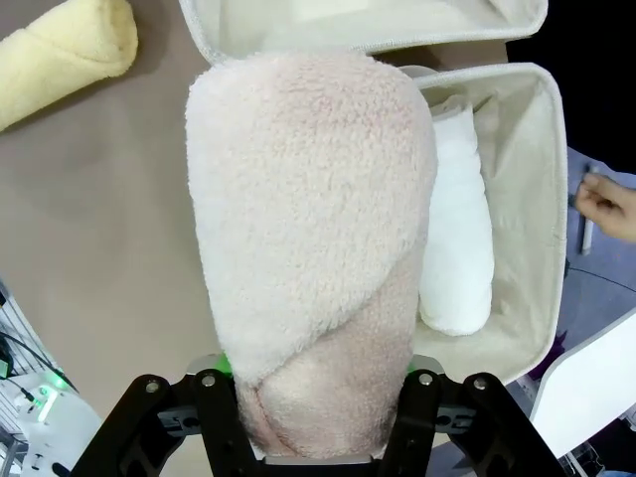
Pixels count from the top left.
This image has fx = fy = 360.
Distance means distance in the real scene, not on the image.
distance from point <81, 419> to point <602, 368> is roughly 108 cm
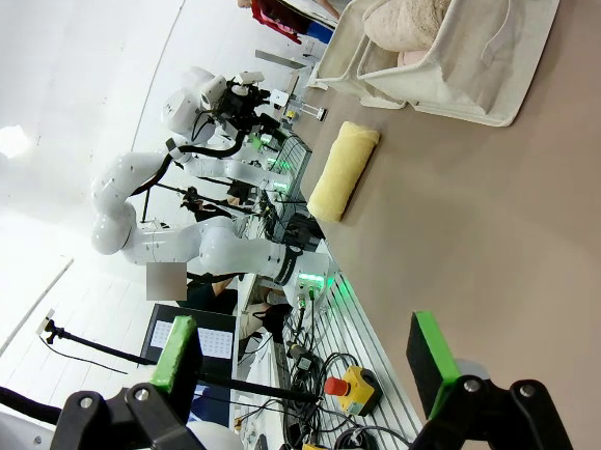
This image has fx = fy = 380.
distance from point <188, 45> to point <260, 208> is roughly 276 cm
